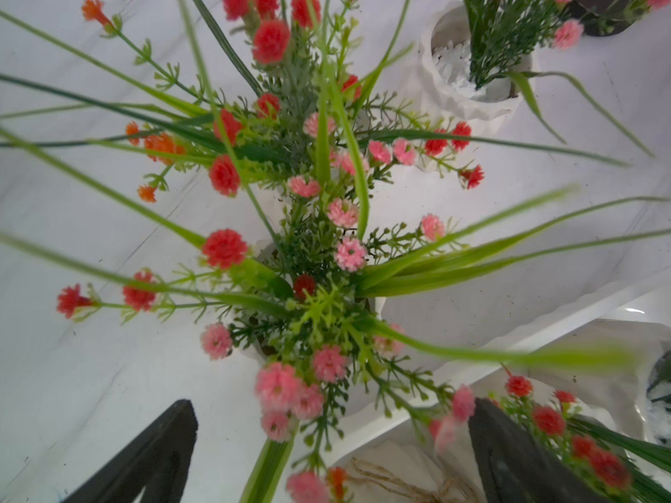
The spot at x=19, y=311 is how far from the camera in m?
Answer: 0.196 meters
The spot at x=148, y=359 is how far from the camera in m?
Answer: 0.203 meters
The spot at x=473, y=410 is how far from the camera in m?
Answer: 0.086 meters
